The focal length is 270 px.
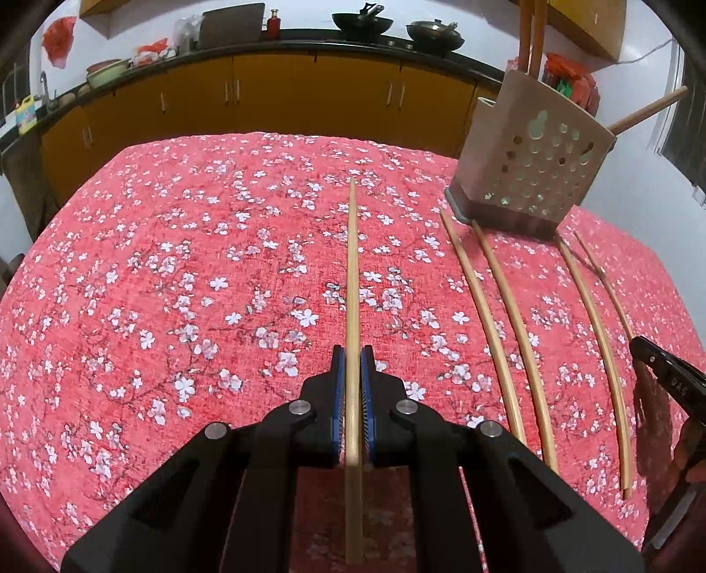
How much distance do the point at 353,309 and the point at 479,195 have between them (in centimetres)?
15.3

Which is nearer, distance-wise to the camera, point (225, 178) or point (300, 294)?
point (300, 294)

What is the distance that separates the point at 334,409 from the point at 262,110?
4.510ft

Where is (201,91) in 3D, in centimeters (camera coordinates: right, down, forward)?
(-72.4, -93.9, 90.9)

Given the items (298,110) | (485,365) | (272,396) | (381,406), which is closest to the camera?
(381,406)

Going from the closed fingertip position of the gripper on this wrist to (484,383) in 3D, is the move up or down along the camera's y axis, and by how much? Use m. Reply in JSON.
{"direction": "down", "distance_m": 0.019}

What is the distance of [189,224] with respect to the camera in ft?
0.584

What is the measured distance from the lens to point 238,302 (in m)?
0.143

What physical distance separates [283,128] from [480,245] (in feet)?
4.152

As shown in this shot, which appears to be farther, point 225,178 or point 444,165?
point 444,165

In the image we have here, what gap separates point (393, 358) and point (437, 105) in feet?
4.453

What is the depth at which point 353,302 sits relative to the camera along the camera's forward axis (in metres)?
0.147

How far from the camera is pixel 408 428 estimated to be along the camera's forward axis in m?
0.068

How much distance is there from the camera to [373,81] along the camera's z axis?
97.5 cm

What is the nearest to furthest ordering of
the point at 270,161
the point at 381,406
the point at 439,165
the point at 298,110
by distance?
1. the point at 381,406
2. the point at 270,161
3. the point at 439,165
4. the point at 298,110

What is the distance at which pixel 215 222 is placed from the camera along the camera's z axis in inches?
7.18

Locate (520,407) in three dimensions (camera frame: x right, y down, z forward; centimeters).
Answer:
(9.6, 6.9, 12.3)

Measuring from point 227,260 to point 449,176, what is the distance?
0.250m

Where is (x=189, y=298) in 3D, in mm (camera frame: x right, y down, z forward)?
(-95, 7, 139)

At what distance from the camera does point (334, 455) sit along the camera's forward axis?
60mm

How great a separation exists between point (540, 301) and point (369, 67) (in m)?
1.236

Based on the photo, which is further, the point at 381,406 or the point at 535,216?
the point at 535,216

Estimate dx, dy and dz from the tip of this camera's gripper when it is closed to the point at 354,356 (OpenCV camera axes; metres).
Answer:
(0.001, -0.004, -0.012)

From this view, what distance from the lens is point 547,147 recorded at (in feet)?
0.515

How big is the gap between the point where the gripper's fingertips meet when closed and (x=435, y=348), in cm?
4.7

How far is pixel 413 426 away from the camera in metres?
0.067

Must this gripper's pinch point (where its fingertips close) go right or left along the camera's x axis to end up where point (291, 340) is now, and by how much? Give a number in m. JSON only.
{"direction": "left", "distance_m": 0.031}
